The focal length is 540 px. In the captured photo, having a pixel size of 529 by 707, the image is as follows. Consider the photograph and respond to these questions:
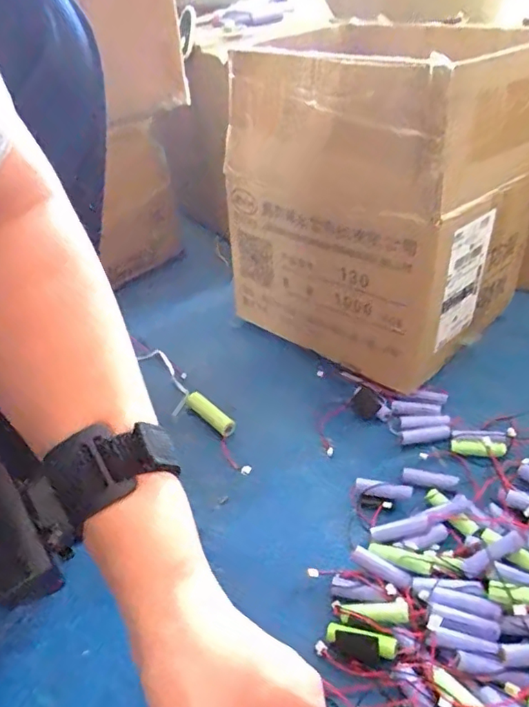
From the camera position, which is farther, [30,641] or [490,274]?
[490,274]

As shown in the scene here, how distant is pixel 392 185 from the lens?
1.661ft

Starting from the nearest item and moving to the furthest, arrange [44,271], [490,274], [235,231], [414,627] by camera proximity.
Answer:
1. [44,271]
2. [414,627]
3. [490,274]
4. [235,231]

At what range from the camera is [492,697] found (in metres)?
0.33

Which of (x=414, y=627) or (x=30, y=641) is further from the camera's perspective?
(x=30, y=641)

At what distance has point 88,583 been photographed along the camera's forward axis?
0.43m

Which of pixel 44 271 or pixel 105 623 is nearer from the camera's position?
pixel 44 271

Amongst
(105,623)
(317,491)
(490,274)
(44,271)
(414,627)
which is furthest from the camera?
(490,274)

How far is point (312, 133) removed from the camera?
548 mm

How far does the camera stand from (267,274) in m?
0.65

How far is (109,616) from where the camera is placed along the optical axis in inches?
16.30

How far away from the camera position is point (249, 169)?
65.5cm

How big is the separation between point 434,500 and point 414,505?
1.8 cm

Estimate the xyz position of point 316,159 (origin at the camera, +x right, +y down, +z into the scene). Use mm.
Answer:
(52, -191, 567)

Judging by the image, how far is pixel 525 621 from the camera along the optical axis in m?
0.36

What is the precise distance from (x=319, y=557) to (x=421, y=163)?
335 mm

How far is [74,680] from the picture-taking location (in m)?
0.39

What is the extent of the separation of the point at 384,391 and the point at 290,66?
32.3cm

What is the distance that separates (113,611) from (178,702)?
24.3cm

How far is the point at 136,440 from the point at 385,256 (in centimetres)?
35.2

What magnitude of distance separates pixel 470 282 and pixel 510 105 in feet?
0.52

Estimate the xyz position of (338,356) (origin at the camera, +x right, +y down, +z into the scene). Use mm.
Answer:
(85, 6, 625)

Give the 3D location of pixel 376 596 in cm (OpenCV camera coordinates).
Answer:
(8.7, 18.7, 40.0)
